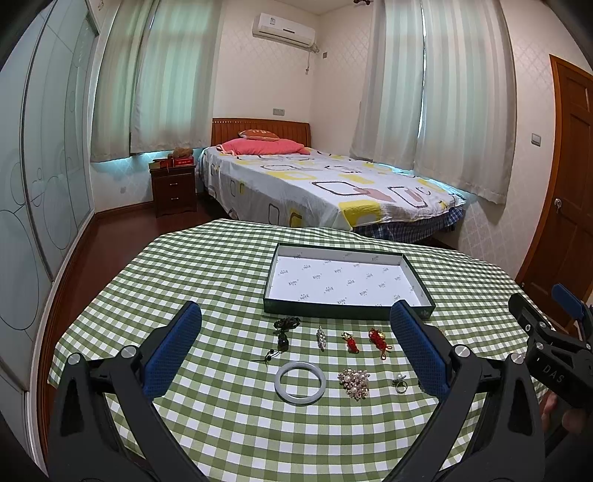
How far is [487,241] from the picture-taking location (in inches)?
54.33

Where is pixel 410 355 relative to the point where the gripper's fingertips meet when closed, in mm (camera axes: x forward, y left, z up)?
(-46, -51, -18)

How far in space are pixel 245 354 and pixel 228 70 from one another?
2.81m

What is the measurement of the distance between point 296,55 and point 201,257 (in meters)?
3.09

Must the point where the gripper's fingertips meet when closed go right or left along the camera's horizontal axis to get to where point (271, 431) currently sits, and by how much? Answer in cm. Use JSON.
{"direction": "left", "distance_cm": 3.0}

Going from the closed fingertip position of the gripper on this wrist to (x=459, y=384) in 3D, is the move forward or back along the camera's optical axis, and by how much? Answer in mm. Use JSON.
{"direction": "back", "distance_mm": 83}

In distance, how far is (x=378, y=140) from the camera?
1.97m

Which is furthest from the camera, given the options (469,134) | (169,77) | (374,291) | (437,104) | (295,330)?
(169,77)

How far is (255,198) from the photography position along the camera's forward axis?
4.034 feet

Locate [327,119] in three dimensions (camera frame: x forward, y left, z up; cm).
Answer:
(263.6, -38.6, 153.3)

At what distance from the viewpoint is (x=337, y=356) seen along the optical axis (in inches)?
12.34

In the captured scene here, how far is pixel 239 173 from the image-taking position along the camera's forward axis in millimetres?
1410

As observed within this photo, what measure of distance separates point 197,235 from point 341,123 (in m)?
2.44

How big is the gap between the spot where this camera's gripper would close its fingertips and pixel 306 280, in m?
0.36

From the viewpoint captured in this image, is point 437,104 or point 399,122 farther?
point 399,122

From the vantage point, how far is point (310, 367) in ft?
0.96

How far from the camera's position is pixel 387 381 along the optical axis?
0.874 feet

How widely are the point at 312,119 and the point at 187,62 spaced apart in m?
1.83

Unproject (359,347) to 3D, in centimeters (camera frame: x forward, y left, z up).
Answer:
(33.1, -10.1, -17.4)

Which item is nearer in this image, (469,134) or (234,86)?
(469,134)

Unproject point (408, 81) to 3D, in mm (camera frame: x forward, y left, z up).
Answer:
(1526, -1020, 1440)

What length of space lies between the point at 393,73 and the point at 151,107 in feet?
7.85

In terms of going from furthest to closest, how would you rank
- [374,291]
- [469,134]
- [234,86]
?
1. [234,86]
2. [469,134]
3. [374,291]

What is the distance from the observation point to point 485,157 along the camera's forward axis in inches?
47.09

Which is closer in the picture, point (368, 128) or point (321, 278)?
point (321, 278)

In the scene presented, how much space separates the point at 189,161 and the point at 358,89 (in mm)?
1974

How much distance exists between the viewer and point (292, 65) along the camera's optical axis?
2.38 metres
